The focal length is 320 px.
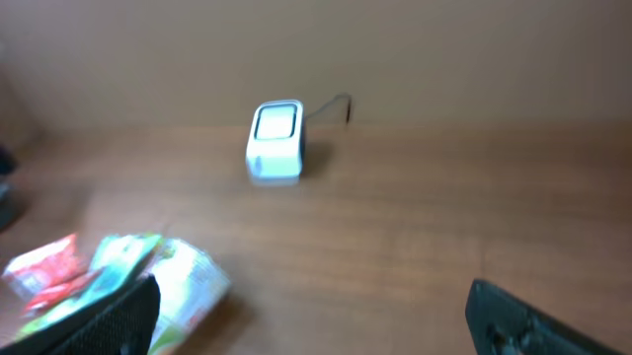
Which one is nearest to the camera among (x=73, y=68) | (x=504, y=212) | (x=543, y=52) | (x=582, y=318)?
(x=582, y=318)

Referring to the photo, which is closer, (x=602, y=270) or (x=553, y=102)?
(x=602, y=270)

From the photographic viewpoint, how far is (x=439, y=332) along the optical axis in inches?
12.12

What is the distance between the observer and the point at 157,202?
1.808 ft

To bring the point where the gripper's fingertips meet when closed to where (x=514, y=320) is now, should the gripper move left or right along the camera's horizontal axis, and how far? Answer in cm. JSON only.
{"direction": "right", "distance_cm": 4.7}

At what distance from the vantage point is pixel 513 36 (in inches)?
19.48

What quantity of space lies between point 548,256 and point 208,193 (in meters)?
0.485

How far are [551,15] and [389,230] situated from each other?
39.9cm

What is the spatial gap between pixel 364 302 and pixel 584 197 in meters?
0.322

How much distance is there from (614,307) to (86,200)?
767 mm

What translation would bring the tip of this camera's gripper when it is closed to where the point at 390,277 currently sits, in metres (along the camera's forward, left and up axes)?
(0.270, -0.089, -0.080)

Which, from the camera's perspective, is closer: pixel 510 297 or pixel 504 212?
pixel 510 297

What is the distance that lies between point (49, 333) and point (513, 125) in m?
0.656

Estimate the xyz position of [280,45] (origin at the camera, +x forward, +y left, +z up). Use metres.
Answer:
(0.595, 0.059, 0.244)

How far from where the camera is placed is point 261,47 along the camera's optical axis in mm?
608

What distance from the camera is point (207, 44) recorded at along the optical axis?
630 millimetres

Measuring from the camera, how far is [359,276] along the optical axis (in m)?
0.372

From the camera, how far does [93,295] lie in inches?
13.83

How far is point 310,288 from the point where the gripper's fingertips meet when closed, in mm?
291

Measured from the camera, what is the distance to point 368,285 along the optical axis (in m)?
0.361

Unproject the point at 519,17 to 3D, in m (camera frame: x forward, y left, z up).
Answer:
(0.477, -0.312, 0.240)

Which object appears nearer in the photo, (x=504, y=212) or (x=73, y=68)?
(x=504, y=212)

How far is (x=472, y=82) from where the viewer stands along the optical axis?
555 mm

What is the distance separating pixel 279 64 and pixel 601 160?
54.5 centimetres

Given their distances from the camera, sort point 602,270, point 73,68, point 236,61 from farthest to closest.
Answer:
point 73,68 → point 236,61 → point 602,270

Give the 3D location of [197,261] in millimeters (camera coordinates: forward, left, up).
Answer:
(321, 116, -86)

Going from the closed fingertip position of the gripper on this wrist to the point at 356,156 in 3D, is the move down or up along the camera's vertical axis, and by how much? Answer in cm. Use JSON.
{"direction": "up", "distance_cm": 7.1}
